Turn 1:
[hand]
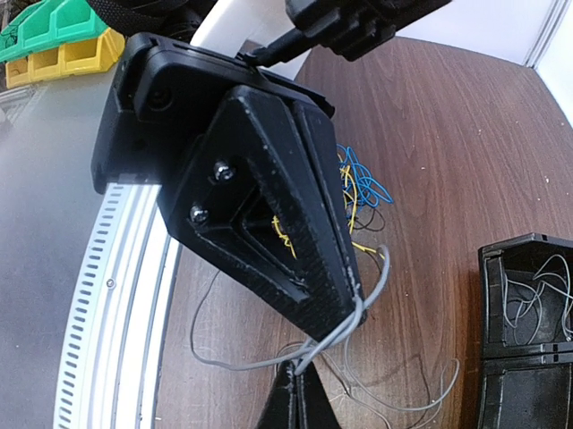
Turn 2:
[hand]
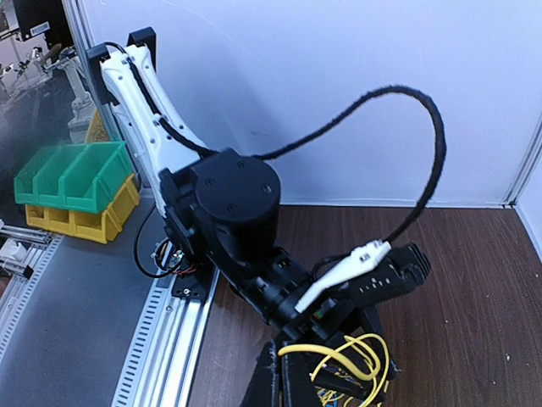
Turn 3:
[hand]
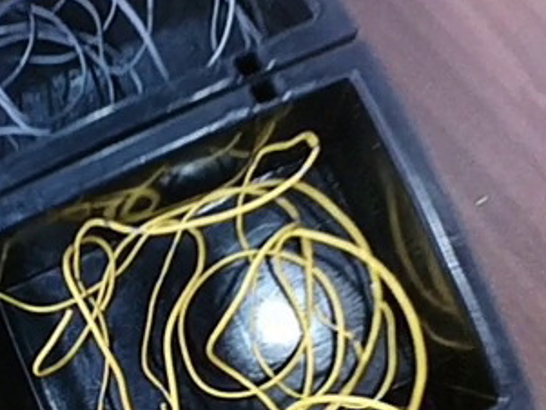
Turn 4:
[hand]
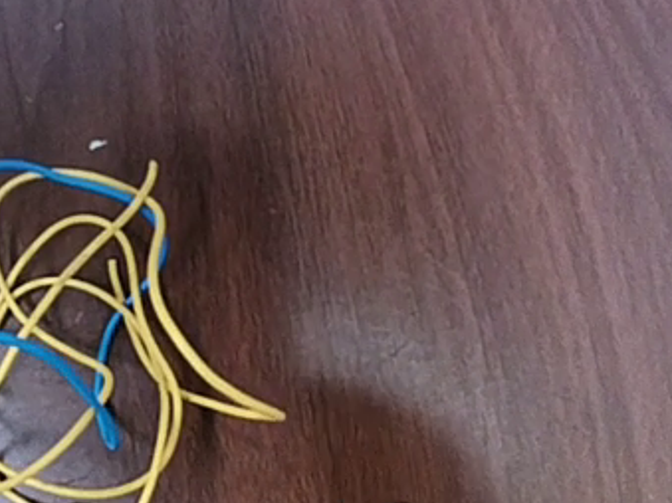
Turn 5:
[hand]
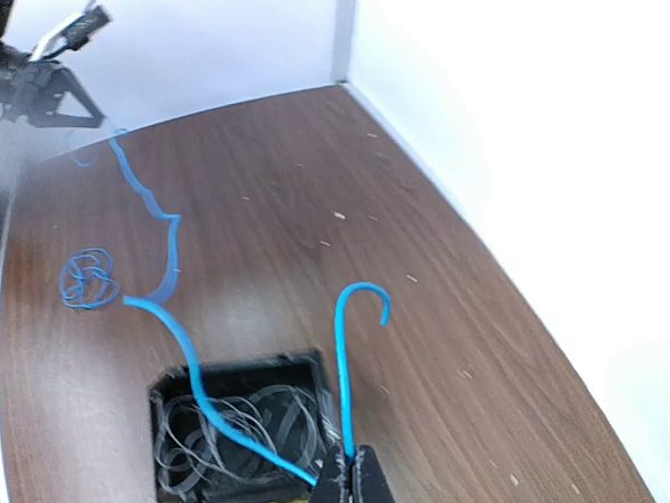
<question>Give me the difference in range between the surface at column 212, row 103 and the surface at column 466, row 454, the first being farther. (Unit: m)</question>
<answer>0.398</answer>
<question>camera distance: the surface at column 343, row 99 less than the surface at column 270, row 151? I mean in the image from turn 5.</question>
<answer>no</answer>
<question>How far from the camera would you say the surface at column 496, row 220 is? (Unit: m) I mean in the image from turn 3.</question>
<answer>0.248</answer>
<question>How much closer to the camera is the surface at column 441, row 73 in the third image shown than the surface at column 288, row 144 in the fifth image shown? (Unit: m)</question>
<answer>0.388</answer>
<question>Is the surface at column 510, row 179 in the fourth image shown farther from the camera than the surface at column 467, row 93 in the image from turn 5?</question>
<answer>no</answer>
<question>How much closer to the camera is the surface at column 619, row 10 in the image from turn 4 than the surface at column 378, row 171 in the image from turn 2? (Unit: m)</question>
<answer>0.424</answer>
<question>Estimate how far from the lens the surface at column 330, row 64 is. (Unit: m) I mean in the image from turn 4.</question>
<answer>0.176</answer>
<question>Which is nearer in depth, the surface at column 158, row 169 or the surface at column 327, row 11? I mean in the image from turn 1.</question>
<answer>surface at column 327, row 11</answer>
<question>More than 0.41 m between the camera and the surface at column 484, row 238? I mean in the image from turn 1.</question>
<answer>no</answer>
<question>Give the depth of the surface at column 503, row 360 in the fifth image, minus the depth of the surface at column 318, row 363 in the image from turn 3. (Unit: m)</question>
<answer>0.203</answer>
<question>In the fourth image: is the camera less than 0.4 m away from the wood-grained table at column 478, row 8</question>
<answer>yes</answer>
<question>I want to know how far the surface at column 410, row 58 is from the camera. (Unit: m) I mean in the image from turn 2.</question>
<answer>0.433</answer>
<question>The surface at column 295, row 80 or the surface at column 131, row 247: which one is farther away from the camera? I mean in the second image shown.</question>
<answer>surface at column 131, row 247</answer>
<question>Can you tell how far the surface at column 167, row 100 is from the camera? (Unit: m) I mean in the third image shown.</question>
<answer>0.167</answer>
